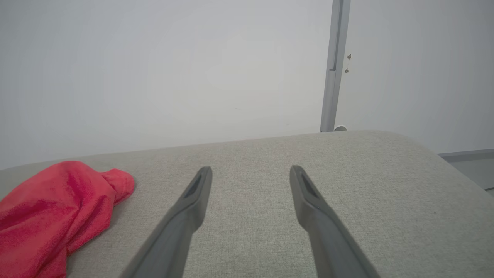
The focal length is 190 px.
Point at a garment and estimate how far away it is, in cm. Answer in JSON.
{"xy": [58, 205], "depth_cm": 21.0}
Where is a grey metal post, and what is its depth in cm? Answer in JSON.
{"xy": [334, 66], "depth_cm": 56.5}
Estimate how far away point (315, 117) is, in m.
0.611
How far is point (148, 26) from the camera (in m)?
0.456
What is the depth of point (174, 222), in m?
0.071
